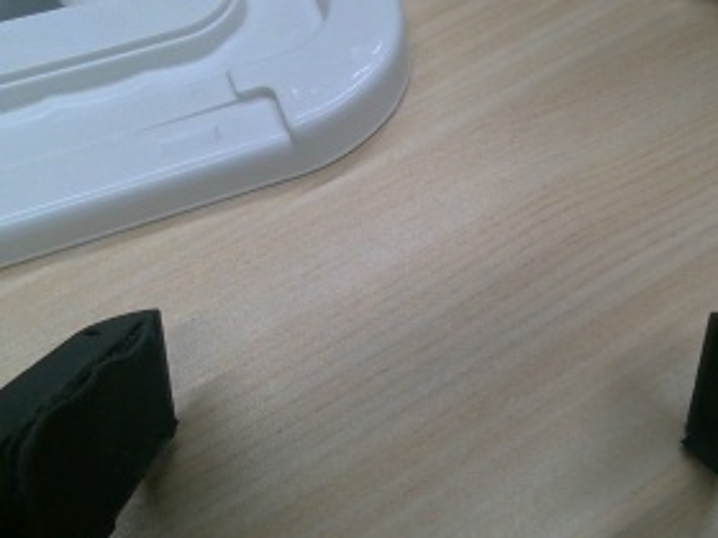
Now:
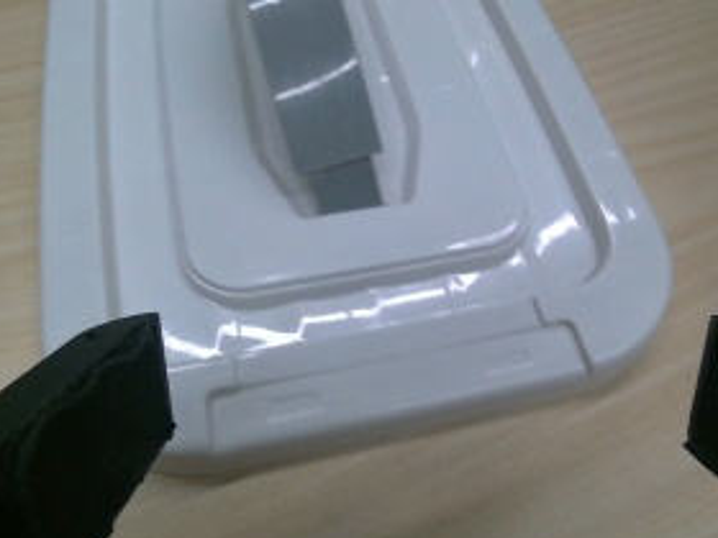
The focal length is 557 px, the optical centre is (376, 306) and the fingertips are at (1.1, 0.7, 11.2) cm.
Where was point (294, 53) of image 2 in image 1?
out of view
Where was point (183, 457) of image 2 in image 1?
out of view
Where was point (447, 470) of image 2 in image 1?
[131, 278]
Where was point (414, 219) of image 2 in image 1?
[98, 14]
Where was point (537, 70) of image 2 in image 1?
out of view
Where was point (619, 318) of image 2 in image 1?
[329, 76]
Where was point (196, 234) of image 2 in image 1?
out of view
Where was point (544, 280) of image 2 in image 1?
[253, 53]
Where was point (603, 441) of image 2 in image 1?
[327, 225]
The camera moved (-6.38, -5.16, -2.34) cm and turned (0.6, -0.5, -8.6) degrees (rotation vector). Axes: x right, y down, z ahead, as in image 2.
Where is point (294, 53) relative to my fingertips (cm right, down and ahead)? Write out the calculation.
Same point in image 1: out of view, so can't triangulate
Estimated depth ~ 13.9 cm
Right of the camera = (x - centre x) * depth / focal length = (294 - 376) * 13.9 / 557 = -2.0 cm
Down from the camera = (y - centre y) * depth / focal length = (53 - 306) * 13.9 / 557 = -6.3 cm
Offset = (right, down, depth) - fingertips = (-2.0, -6.3, 13.9) - (1.1, 0.7, 11.2) = (-3.1, -7.0, 2.7) cm
Would the fingertips close on that exact spot? no
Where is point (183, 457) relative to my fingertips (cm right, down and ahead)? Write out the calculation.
Same point in image 1: out of view, so can't triangulate
Estimated depth ~ 12.4 cm
Right of the camera = (x - centre x) * depth / focal length = (183 - 376) * 12.4 / 557 = -4.3 cm
Down from the camera = (y - centre y) * depth / focal length = (457 - 306) * 12.4 / 557 = 3.4 cm
Offset = (right, down, depth) - fingertips = (-4.3, 3.4, 12.4) - (1.1, 0.7, 11.2) = (-5.4, 2.7, 1.2) cm
Would the fingertips close on that exact spot? no
